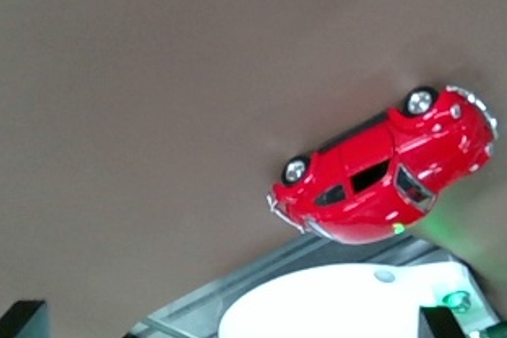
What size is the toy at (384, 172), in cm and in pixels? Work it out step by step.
Physical size ≈ 10.6 cm
Endpoints: (292, 225), (489, 114)
Size in the image = √((489 − 292)² + (225 − 114)²) = 226 px
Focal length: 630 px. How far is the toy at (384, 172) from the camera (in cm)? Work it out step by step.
Depth = focal length × physical size ÷ size in the image = 630 × 10.6 ÷ 226 = 29.5 cm
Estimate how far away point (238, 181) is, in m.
0.32
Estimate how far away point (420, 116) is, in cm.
27.3
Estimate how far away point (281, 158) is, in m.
0.31
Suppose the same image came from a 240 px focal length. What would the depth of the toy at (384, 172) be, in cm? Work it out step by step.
Depth = focal length × physical size ÷ size in the image = 240 × 10.6 ÷ 226 = 11.3 cm
